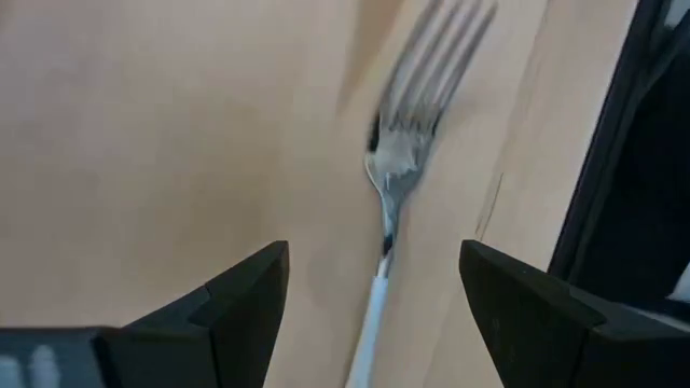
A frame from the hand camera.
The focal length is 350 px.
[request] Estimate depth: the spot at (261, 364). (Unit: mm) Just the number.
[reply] 82
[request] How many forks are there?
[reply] One fork
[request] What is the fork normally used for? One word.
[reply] Eating
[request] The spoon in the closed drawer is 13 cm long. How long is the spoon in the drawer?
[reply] 13 cm
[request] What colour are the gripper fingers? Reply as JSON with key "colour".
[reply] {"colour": "black"}
